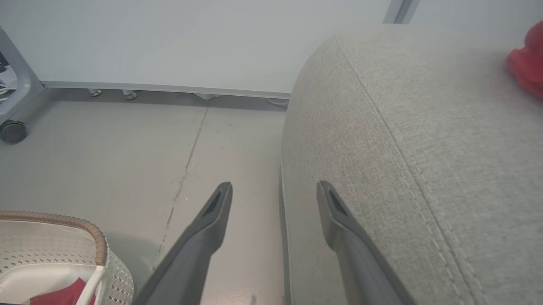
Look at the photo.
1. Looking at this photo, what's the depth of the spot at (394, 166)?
126 mm.
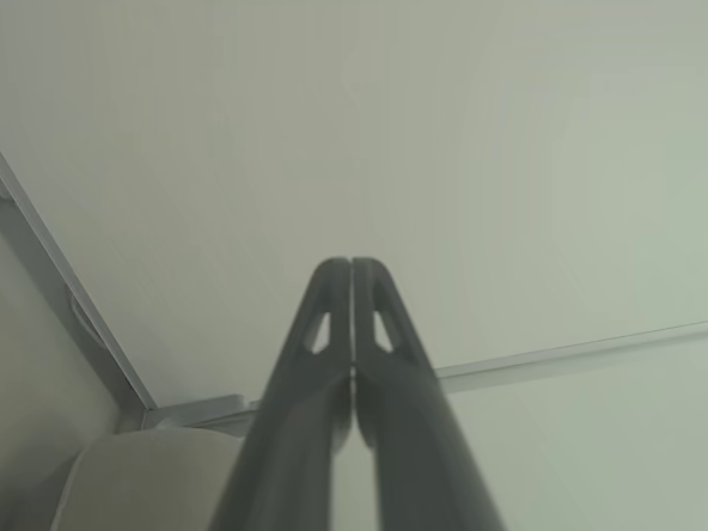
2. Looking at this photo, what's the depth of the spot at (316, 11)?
596 mm.
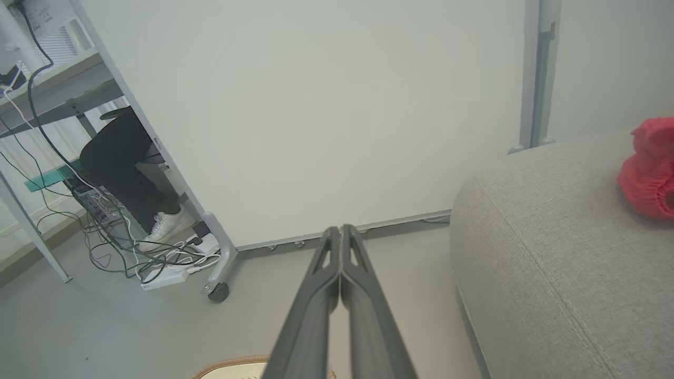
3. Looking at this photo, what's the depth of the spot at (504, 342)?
285 mm.
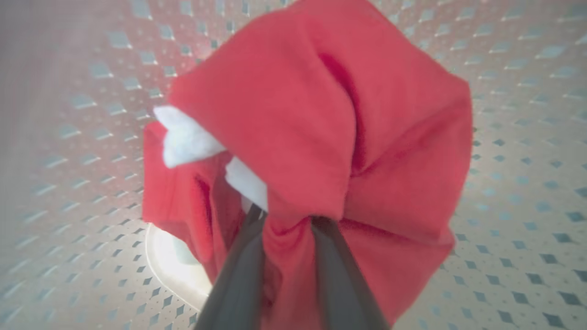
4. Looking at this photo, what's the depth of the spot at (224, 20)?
181 mm.
